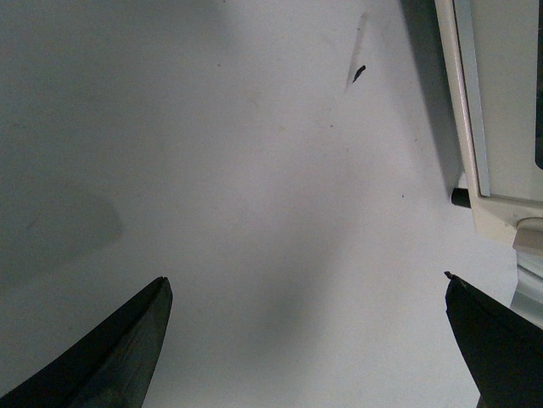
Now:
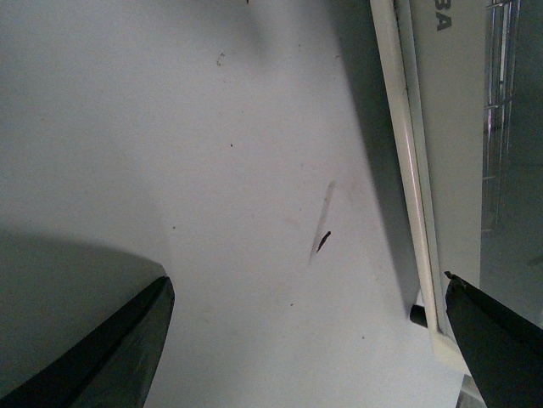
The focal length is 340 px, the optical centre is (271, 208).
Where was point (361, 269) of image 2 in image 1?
[398, 121]
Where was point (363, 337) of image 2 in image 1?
[403, 197]
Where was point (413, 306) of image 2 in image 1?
[455, 189]
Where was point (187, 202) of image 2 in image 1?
out of view
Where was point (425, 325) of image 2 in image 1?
[467, 203]
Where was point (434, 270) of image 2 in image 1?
[473, 117]
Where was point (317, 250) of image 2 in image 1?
[353, 80]
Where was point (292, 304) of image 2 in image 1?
[332, 126]
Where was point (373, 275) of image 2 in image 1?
[411, 134]
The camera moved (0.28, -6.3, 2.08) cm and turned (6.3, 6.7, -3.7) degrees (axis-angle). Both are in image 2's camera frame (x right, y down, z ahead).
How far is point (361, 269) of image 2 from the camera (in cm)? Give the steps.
In image 1: (398, 121)
Lens distortion: small
Corrected for the turn = (398, 121) rotated by (-6.3, -6.7, 3.7) degrees = (356, 169)
Shift in y = 169 - 269 = -100 px
Pixels from centre = 169 - 208 = -39 px
Depth = (focal length * move down - pixels from centre * move ahead) / shift = (340 * (-6.3) - (-39) * 2.08) / (-100) = (-2142 - (-81.12)) / (-100) = -2060.88 / (-100) = 20.6 cm
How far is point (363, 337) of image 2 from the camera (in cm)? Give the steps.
In image 1: (403, 197)
Lens distortion: small
Corrected for the turn = (403, 197) rotated by (-6.3, -6.7, 3.7) degrees = (359, 241)
Shift in y = 241 - 337 = -96 px
Pixels from centre = 241 - 208 = 33 px
Depth = (focal length * move down - pixels from centre * move ahead) / shift = (340 * (-6.3) - 33 * 2.08) / (-96) = (-2142 - 68.64) / (-96) = -2210.64 / (-96) = 23.0 cm
